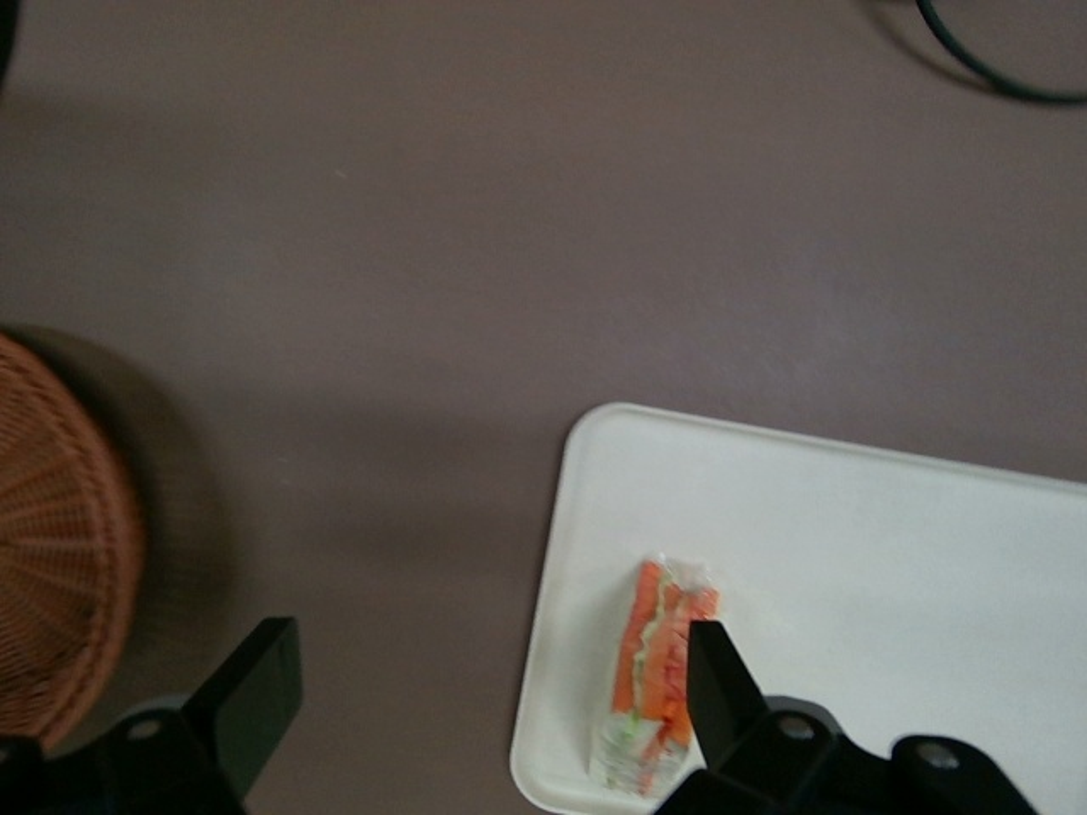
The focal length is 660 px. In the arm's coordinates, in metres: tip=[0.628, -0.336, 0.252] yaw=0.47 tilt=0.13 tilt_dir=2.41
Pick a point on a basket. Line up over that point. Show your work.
Basket: pixel (60, 544)
Where the gripper would land: (546, 483)
Gap right in the image ≈ -0.306 m
Gap up in the image ≈ -0.035 m
Image right, in the arm's axes = (cos(yaw), sin(yaw)) = (cos(0.47), sin(0.47)) = (0.892, 0.453)
Image up, in the arm's axes = (-sin(yaw), cos(yaw)) = (-0.453, 0.892)
Move = gap right × image right + gap up × image up = -0.306 × (0.892, 0.453) + (-0.035) × (-0.453, 0.892) = (-0.257, -0.170) m
New position = tip + move = (0.628, -0.336) + (-0.257, -0.170) = (0.371, -0.506) m
Distance to move = √((-0.257)² + (-0.170)²) = 0.308 m
Lined up already (within 0.02 m)? 0.308 ≥ 0.02, so no
